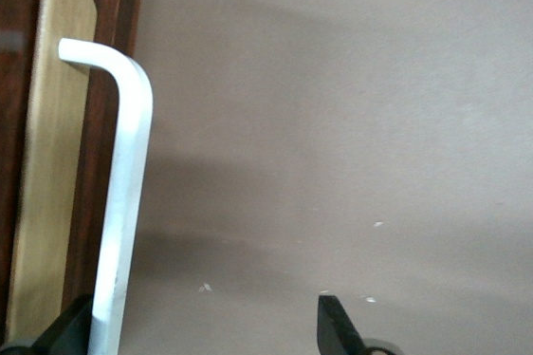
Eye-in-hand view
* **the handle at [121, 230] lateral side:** Left.
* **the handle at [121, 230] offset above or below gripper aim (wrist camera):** Up by 47 mm.
